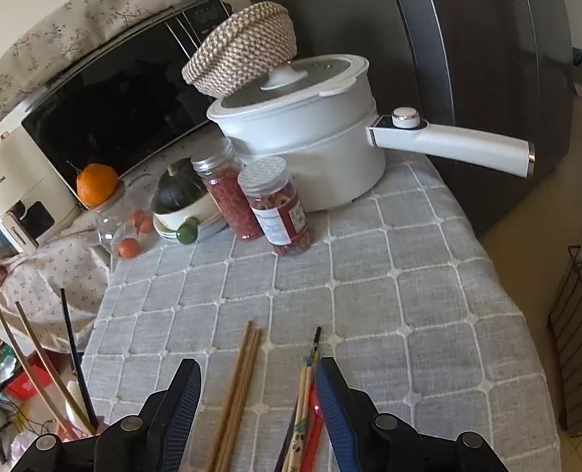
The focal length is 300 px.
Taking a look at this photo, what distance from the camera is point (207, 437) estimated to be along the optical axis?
243mm

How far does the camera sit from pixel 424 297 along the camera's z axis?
0.29 metres

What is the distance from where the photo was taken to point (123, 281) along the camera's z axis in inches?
18.70

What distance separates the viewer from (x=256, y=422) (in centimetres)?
24.4

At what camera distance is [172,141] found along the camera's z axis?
1.846ft

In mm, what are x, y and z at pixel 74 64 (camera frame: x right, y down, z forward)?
(-371, -340, 381)

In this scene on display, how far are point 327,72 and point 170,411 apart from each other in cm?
40.4

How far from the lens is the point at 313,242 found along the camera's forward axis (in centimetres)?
39.5

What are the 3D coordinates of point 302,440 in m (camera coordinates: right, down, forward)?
(0.014, 0.173, 0.214)

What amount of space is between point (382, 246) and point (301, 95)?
0.646 feet

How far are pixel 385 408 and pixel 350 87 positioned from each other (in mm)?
315

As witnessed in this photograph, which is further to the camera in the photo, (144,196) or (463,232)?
(144,196)

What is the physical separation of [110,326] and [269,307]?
0.894ft

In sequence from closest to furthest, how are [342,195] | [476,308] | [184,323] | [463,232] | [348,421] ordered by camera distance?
[348,421] < [476,308] < [463,232] < [184,323] < [342,195]

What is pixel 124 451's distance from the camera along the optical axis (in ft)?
0.17

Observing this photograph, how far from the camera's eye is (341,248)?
372 millimetres

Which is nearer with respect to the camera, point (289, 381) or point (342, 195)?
point (289, 381)

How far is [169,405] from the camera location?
77 mm

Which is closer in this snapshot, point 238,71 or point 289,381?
point 289,381

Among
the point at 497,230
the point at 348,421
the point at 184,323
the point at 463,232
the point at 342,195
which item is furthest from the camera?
the point at 497,230

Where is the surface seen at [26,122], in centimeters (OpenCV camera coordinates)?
(-47.7, -24.7, 37.5)

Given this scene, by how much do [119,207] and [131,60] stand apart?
0.937 feet

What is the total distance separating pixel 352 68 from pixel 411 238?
0.724 ft
